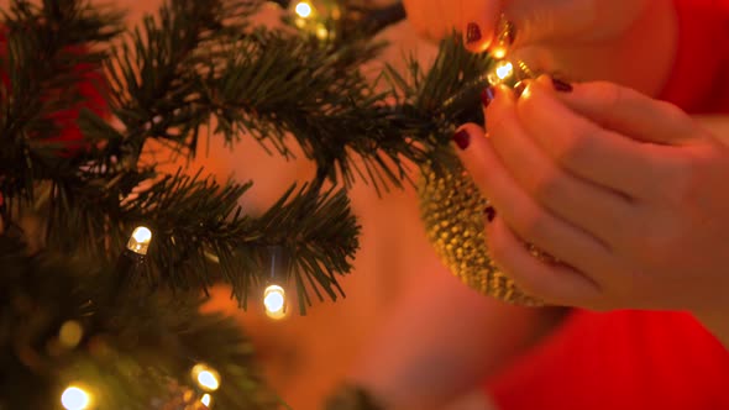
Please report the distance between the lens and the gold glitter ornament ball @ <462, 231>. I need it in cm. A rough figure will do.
~39cm

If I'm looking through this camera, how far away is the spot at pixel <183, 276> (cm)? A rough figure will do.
~36cm

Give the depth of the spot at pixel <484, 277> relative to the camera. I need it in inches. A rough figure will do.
~16in

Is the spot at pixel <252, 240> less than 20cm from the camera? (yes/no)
no

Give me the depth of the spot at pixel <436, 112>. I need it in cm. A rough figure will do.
~40cm

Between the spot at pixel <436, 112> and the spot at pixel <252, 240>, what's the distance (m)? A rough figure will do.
~0.09m

